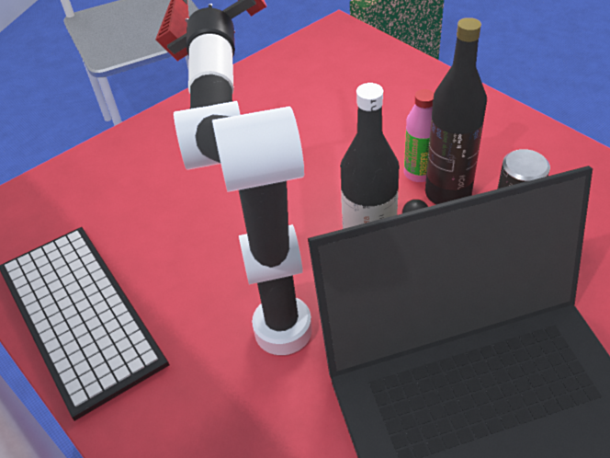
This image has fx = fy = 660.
The bottle at (368, 166) sits 0.80 m from the camera.
The camera sees the spot at pixel (530, 395) at a depth of 0.79 m.
In the depth comparison of the spot at pixel (482, 148) and the laptop at (475, 333), the closer one is the laptop at (475, 333).
Between the bottle at (368, 166) and the spot at pixel (590, 212), the distance is 0.42 m.
Measured point to point, the spot at pixel (383, 433) and the laptop at (475, 333) are 0.19 m apart.
Comparing the spot at pixel (459, 267) and the spot at pixel (148, 296), the smaller distance from the camera belongs to the spot at pixel (459, 267).
The photo places the spot at pixel (383, 433) at a depth of 0.78 m.
